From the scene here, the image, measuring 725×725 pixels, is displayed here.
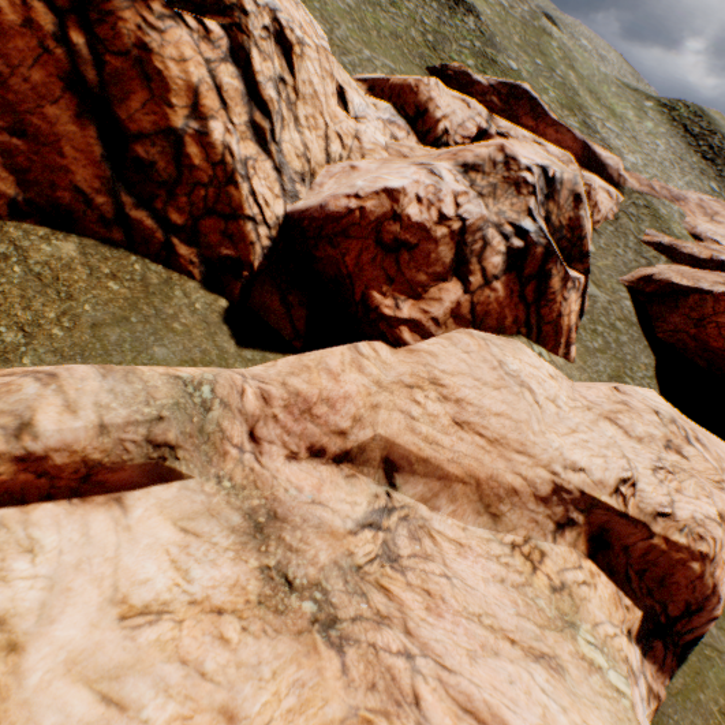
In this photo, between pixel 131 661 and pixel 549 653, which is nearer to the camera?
pixel 131 661

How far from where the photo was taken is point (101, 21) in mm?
13472

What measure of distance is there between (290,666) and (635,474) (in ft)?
39.6

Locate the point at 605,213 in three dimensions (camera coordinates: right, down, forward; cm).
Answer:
(1795, -1087, 3263)

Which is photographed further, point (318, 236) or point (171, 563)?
point (318, 236)

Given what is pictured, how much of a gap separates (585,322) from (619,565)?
1520 cm

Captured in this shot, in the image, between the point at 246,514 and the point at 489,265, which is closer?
the point at 246,514

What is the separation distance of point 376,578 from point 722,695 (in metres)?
13.8

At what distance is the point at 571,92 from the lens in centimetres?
4506

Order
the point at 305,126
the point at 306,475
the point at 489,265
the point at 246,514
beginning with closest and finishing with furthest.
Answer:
1. the point at 246,514
2. the point at 306,475
3. the point at 489,265
4. the point at 305,126

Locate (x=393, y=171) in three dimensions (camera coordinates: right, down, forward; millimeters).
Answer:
(1200, -7147, 16891)

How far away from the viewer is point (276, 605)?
329 inches

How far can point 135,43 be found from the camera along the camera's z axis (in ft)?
44.9

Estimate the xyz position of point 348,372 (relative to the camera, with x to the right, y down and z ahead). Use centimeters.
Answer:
(-42, 34, 1376)

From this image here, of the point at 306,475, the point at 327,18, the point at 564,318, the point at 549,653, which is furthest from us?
the point at 327,18

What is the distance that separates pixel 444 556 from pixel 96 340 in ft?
35.9

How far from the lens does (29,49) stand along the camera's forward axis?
1297 centimetres

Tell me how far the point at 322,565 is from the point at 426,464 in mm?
4459

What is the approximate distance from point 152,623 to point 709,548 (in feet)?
48.9

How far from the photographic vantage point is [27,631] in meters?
7.04

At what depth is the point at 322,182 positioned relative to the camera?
61.4 feet

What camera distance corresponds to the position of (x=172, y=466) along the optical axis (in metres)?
10.2

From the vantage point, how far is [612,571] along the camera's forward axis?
41.4 feet
